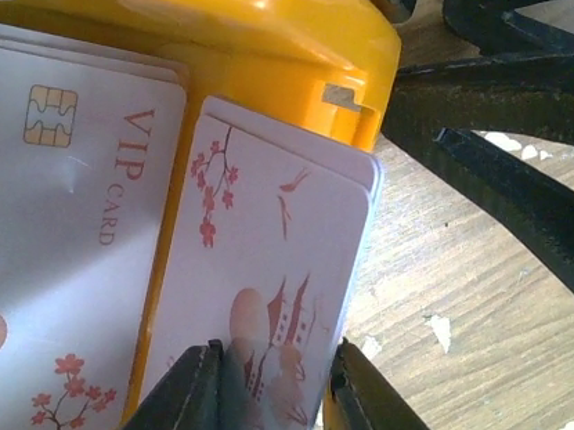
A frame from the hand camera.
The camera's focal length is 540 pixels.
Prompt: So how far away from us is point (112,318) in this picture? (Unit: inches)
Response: About 4.8 in.

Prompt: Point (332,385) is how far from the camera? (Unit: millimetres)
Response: About 85 mm.

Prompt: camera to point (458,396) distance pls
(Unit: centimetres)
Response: About 18.2 cm.

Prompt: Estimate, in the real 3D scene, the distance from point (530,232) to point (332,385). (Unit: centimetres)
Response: About 5.2 cm.

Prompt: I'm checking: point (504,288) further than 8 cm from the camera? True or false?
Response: True.

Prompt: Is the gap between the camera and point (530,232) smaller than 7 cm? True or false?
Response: False.

